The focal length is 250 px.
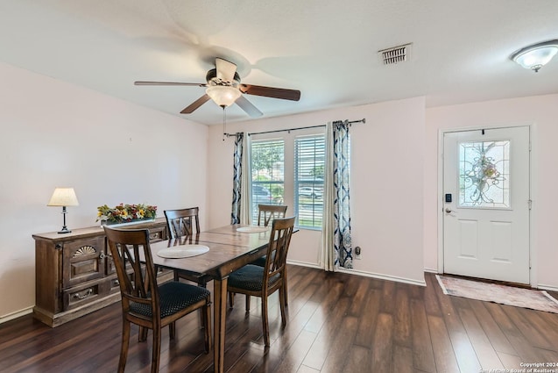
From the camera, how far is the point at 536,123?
10.3 ft

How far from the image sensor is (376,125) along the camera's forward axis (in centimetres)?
348

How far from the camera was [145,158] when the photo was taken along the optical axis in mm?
3657

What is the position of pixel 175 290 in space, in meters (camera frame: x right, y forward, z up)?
(-0.79, 1.87, -0.80)

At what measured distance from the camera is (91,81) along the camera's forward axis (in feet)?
8.98

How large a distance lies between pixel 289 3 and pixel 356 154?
7.96 ft

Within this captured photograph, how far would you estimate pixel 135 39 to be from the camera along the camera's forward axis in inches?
76.8

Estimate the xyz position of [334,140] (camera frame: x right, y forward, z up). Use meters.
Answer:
(0.83, 3.67, 0.68)

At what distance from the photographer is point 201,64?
2331 mm

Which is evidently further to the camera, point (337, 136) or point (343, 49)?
point (337, 136)

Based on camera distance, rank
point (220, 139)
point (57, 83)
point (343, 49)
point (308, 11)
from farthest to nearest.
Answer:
point (220, 139), point (57, 83), point (343, 49), point (308, 11)

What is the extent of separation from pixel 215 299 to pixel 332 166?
8.47 ft

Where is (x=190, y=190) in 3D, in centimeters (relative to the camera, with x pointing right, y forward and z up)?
(-161, 447, -6)

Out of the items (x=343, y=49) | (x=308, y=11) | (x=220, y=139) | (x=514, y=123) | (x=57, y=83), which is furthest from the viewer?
(x=220, y=139)

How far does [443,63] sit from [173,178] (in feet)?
12.9

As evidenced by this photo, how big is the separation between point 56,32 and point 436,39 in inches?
115

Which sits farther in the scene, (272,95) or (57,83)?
(57,83)

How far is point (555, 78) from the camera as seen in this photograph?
2.62 meters

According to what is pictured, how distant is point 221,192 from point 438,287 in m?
3.72

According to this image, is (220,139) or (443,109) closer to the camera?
(443,109)

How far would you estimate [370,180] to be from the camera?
3.52 metres

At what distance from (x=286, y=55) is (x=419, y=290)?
309 cm

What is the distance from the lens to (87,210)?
116 inches
